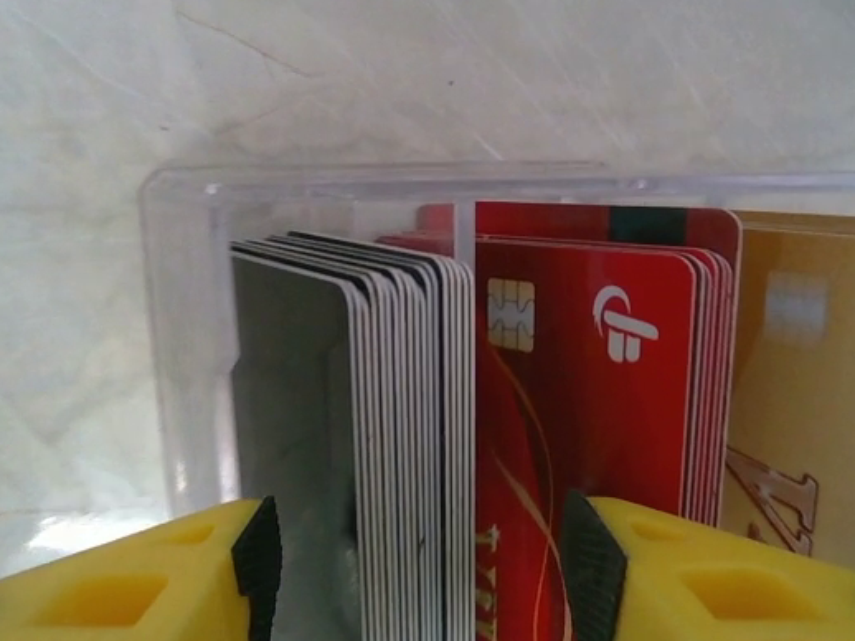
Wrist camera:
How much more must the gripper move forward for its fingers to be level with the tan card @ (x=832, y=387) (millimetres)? ~7 millimetres
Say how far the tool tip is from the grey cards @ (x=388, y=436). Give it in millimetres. ~17 millimetres
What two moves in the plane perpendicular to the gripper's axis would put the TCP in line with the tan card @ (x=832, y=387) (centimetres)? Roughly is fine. 6 centimetres right, then 2 centimetres up
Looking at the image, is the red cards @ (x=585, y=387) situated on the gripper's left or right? right
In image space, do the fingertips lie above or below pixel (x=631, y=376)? below
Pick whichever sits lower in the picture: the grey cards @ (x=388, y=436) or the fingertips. the fingertips
